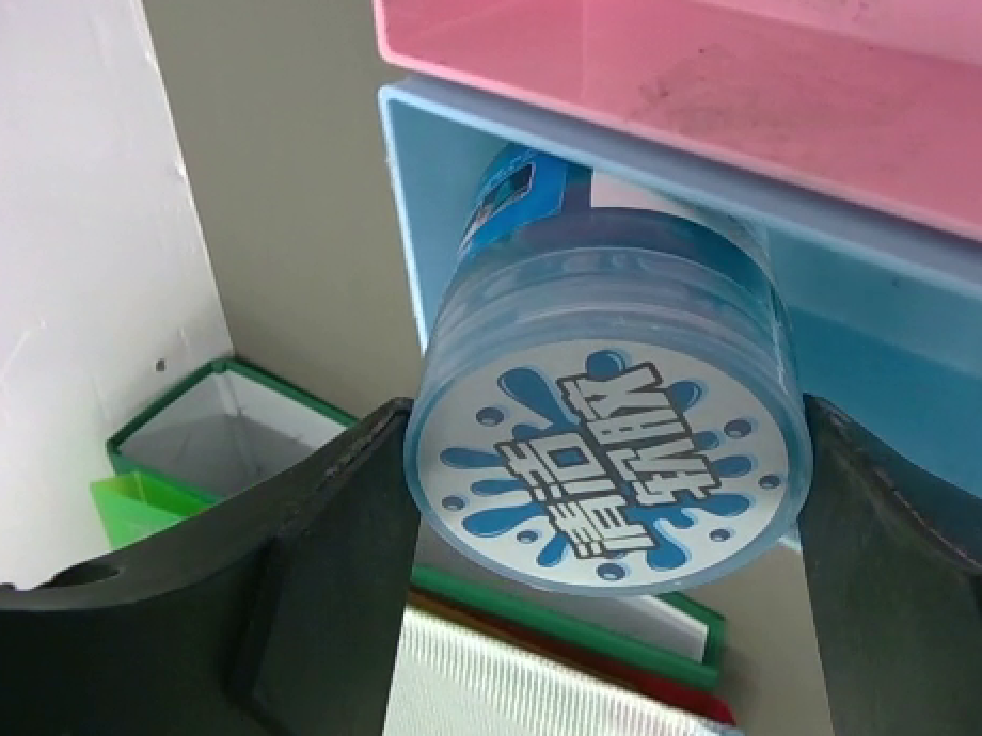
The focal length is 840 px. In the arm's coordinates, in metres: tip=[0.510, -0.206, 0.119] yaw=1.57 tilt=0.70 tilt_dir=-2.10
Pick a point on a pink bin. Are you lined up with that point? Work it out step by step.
Pink bin: at (978, 18)
Where the gripper would land, going straight down: (607, 420)
Error right in the image: about 0.027 m
Error up in the image: about 0.057 m
Image right, in the arm's axes = (cos(yaw), sin(yaw)) = (cos(1.57), sin(1.57)) = (0.001, 1.000)
Image up, in the arm's axes = (-sin(yaw), cos(yaw)) = (-1.000, 0.001)
Move = error right * image right + error up * image up = 0.027 * (0.001, 1.000) + 0.057 * (-1.000, 0.001) = (-0.057, 0.027) m
Target = tip + move = (0.510, -0.206) + (-0.057, 0.027) = (0.453, -0.179) m
Distance to move = sqrt((-0.057)^2 + 0.027^2) = 0.063 m
Lined up (within 0.02 m)? 0.063 >= 0.02, so no
